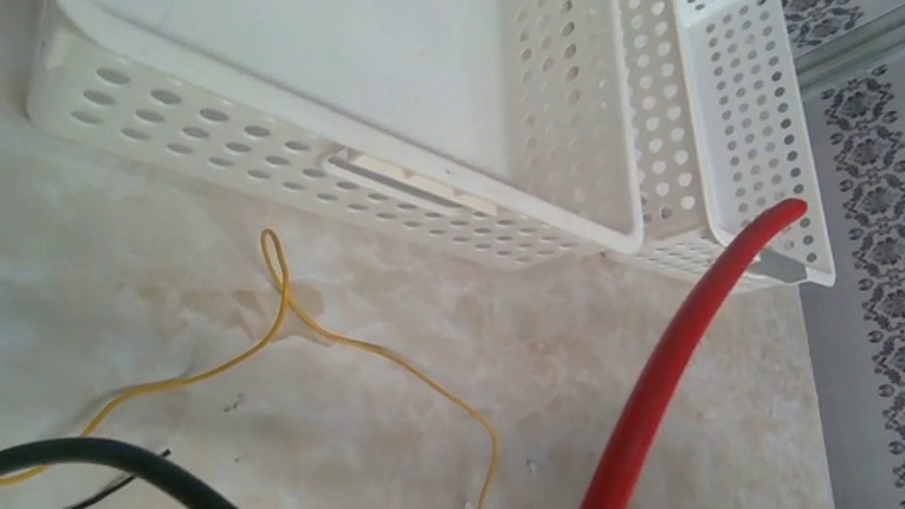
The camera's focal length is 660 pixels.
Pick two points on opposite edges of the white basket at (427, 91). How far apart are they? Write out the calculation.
Physical size ~ 26.1 cm
Edges: (29, 104), (630, 104)
Apparent size = 630 - 29 = 601 px
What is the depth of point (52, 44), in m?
0.174
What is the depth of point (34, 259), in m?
0.214
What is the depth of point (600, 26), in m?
0.354
